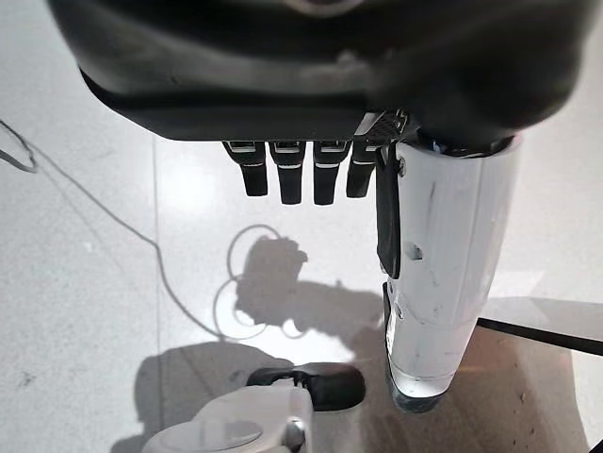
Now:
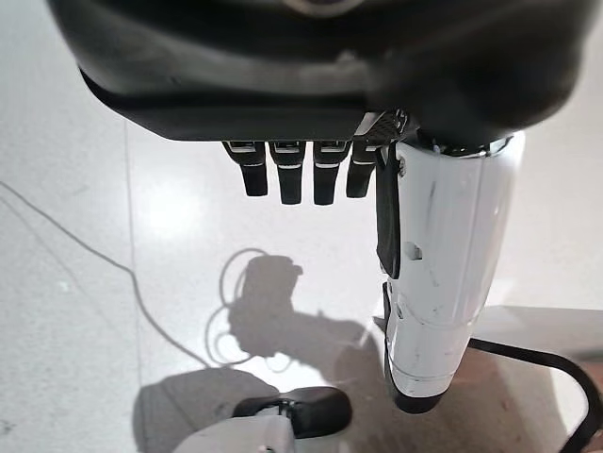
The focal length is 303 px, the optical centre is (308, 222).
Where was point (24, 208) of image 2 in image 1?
[51, 167]
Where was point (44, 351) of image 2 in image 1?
[67, 308]
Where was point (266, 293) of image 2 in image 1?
[285, 268]
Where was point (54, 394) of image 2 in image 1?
[75, 350]
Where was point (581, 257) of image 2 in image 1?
out of view
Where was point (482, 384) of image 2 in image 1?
[500, 374]
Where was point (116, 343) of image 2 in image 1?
[136, 305]
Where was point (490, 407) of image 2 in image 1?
[506, 397]
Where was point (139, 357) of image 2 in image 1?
[159, 320]
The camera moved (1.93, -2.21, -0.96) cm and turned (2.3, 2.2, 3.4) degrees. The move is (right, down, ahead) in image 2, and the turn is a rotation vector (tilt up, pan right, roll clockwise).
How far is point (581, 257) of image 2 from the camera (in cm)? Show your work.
In image 1: out of view, so can't triangulate
Depth by eye ≈ 61.7 cm
